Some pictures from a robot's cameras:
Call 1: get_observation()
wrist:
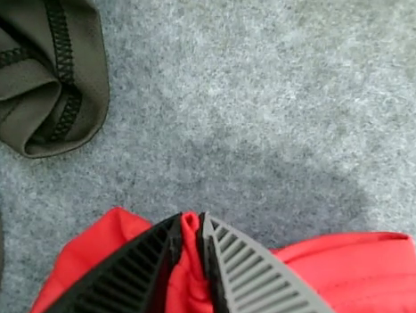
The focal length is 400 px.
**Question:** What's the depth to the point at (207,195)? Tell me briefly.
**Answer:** 0.160 m.

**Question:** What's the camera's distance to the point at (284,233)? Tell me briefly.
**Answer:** Depth: 0.161 m.

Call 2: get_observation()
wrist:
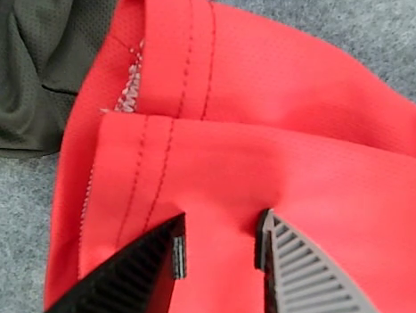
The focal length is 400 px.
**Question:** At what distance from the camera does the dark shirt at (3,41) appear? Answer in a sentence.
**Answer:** It's 0.139 m away.

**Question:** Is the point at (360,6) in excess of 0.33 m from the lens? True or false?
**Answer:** false

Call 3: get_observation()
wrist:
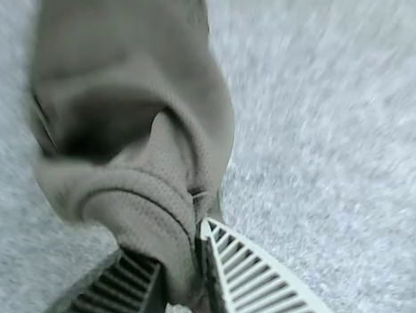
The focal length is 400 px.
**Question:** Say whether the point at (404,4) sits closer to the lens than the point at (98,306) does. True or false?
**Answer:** false

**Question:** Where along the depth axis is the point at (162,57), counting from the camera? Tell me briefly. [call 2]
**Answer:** About 0.113 m.

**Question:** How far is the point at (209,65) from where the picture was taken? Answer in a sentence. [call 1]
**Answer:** I'd estimate 0.155 m.

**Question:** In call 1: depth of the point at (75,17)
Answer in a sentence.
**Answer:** The depth is 0.148 m.

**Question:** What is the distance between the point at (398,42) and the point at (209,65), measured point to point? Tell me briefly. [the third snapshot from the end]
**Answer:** Approximately 0.073 m.

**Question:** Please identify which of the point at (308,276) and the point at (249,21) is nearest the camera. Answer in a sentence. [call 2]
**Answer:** The point at (308,276) is closest.

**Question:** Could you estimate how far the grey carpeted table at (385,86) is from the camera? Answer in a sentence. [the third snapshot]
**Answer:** It's roughly 0.312 m from the lens.

